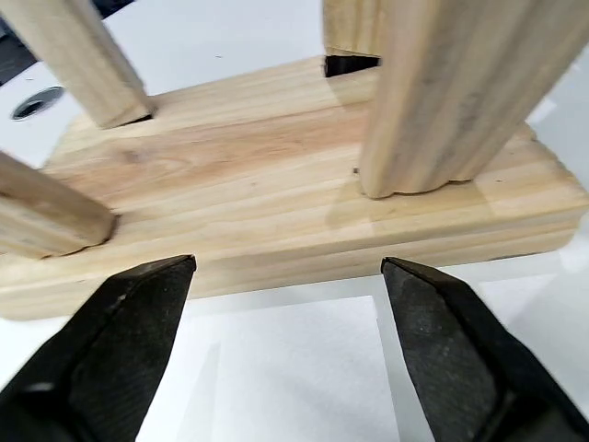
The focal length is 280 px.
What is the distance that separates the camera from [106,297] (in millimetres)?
63

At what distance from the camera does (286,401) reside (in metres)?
0.109

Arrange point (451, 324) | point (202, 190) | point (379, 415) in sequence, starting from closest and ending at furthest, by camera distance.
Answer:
point (451, 324) < point (379, 415) < point (202, 190)

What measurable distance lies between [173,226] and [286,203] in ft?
0.176

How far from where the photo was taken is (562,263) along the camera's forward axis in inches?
4.71

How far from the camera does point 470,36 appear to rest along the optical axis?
65mm

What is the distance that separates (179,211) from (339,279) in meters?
0.083

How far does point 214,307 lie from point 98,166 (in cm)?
11.4

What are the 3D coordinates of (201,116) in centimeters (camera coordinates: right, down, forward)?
(-5.9, -7.9, 17.7)

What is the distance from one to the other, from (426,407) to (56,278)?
0.152 m

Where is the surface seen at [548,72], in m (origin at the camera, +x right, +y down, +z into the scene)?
(0.069, -0.046, 0.075)

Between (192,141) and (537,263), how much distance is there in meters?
0.184

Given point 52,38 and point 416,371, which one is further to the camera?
point 52,38

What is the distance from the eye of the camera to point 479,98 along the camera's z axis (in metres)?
0.080

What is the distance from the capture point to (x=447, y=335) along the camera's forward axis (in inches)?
2.44

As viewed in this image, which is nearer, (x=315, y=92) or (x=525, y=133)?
(x=525, y=133)

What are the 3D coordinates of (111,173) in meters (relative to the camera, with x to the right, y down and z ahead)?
(-0.106, -0.039, 0.162)

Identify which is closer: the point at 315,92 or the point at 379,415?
the point at 379,415

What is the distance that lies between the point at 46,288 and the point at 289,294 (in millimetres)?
111

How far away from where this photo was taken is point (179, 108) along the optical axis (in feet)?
0.614

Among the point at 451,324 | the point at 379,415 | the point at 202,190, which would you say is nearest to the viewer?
the point at 451,324

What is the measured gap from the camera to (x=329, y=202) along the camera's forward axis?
121 mm

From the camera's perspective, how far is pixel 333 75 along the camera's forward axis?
176 mm
